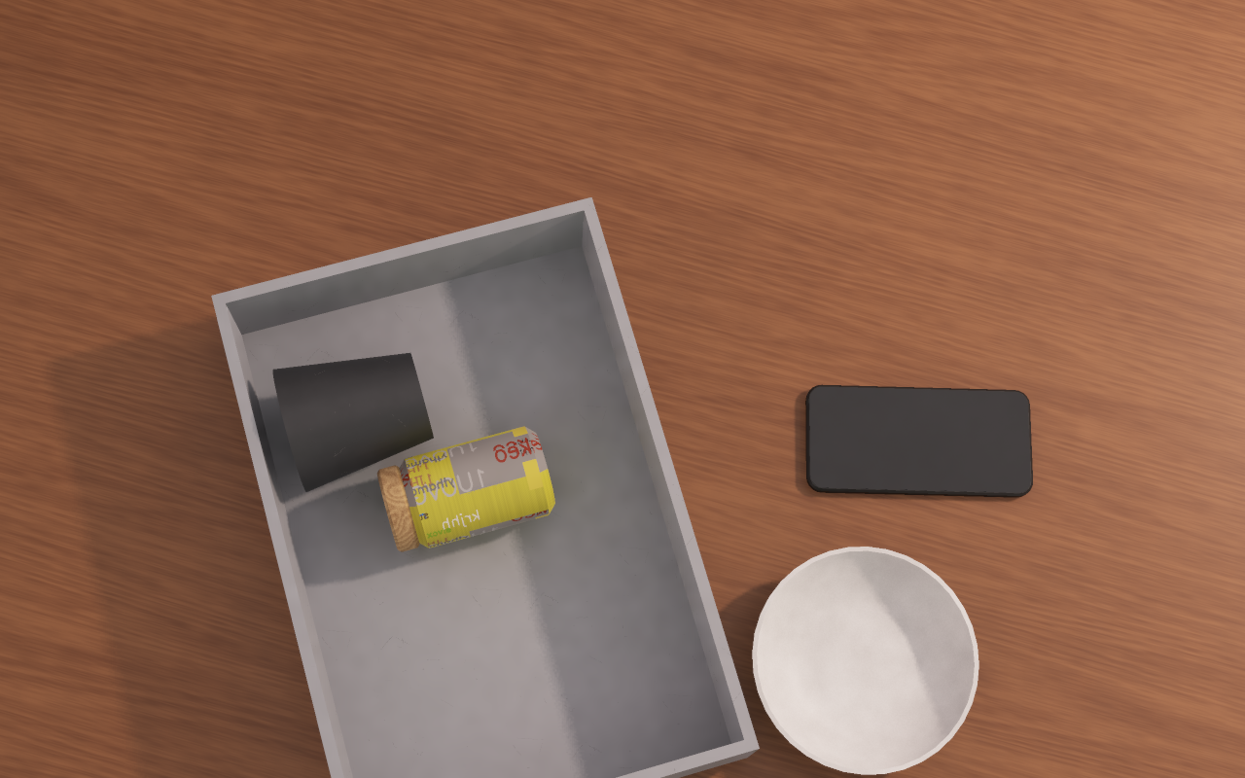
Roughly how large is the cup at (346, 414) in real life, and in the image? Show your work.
Real size ≈ 9.1 cm
Edge pixels: (286, 431), (422, 395)
Apparent size = √((422 − 286)² + (431 − 395)²) = 141 px
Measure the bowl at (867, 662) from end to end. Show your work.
Real size ≈ 14.8 cm
Edge pixels: (784, 579), (946, 741)
Apparent size = √((946 − 784)² + (741 − 579)²) = 229 px
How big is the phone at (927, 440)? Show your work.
Real size ≈ 15.6 cm
Edge pixels: (806, 438), (1031, 443)
Apparent size = √((1031 − 806)² + (443 − 438)²) = 225 px
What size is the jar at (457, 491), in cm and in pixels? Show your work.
Real size ≈ 10.7 cm
Edge pixels: (387, 511), (547, 468)
Apparent size = √((547 − 387)² + (511 − 468)²) = 166 px
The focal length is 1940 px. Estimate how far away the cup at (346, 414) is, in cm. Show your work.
Depth = focal length × real size ÷ apparent size = 1940 × 9.1 ÷ 141 = 125.2 cm
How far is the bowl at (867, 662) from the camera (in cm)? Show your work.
Depth = focal length × real size ÷ apparent size = 1940 × 14.8 ÷ 229 = 125.4 cm
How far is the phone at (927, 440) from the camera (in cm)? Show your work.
Depth = focal length × real size ÷ apparent size = 1940 × 15.6 ÷ 225 = 134.5 cm
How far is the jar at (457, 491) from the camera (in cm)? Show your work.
Depth = focal length × real size ÷ apparent size = 1940 × 10.7 ÷ 166 = 125.0 cm
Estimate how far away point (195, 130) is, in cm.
138.1
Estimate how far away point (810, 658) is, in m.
1.30
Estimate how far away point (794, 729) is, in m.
1.27
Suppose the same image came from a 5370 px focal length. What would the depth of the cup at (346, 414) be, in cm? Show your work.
Depth = focal length × real size ÷ apparent size = 5370 × 9.1 ÷ 141 = 346.6 cm
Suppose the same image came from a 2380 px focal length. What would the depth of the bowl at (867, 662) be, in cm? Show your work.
Depth = focal length × real size ÷ apparent size = 2380 × 14.8 ÷ 229 = 153.8 cm
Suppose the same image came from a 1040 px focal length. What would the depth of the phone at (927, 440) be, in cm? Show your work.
Depth = focal length × real size ÷ apparent size = 1040 × 15.6 ÷ 225 = 72.1 cm
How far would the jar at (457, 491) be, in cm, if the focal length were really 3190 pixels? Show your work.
Depth = focal length × real size ÷ apparent size = 3190 × 10.7 ÷ 166 = 205.6 cm
